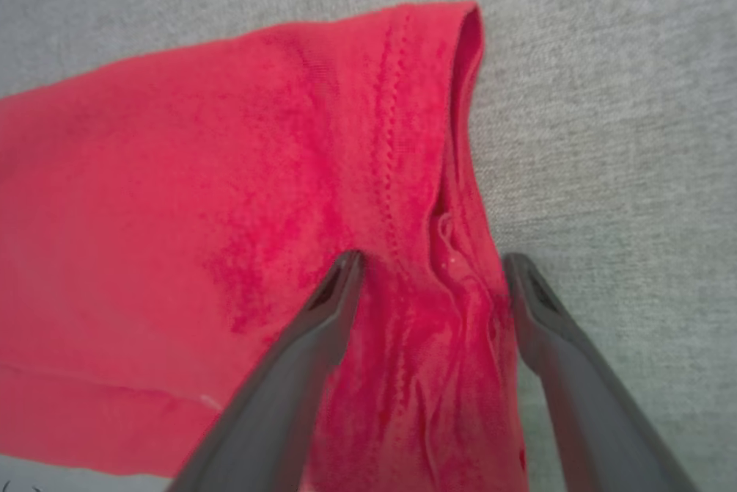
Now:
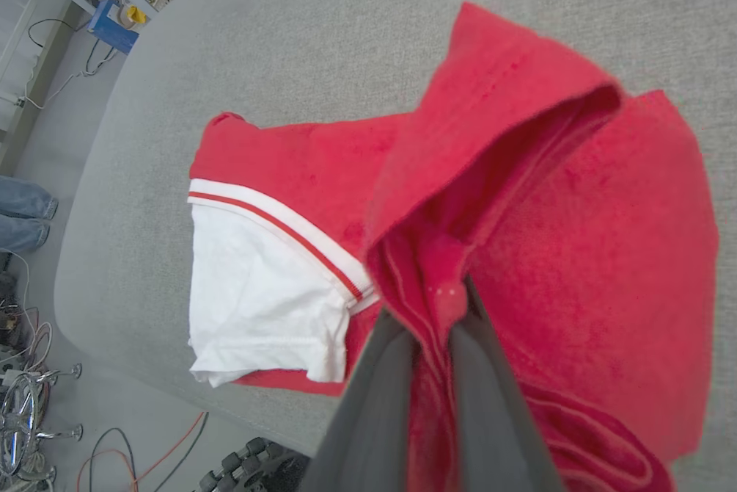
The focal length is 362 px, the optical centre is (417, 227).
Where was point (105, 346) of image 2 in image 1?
out of view
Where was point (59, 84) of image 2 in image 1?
out of view
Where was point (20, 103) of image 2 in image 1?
out of view
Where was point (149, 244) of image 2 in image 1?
out of view
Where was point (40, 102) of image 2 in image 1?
out of view
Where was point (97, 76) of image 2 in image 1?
out of view
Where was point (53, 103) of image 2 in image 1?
out of view
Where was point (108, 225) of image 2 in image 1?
out of view
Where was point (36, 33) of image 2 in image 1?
out of view
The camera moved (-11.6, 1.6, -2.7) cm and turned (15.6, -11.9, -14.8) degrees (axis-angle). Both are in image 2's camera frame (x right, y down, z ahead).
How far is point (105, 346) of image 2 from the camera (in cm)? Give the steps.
Match in image 1: out of view, so can't triangulate
Estimated depth ≈ 34.8 cm
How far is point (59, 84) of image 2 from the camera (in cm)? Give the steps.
Match in image 1: out of view, so can't triangulate
Estimated depth ≈ 185.4 cm
